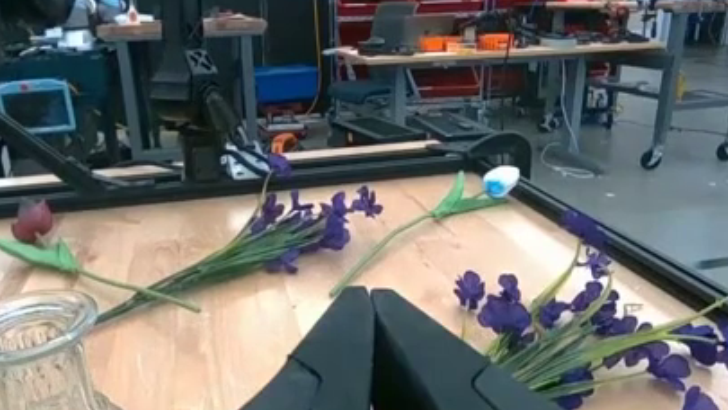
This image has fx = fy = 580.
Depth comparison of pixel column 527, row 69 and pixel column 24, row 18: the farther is pixel column 527, row 69.
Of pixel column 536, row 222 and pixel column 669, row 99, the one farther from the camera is pixel column 669, row 99.
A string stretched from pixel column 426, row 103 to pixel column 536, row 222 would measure 3.2 m.
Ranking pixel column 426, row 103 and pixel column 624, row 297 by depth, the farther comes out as pixel column 426, row 103.
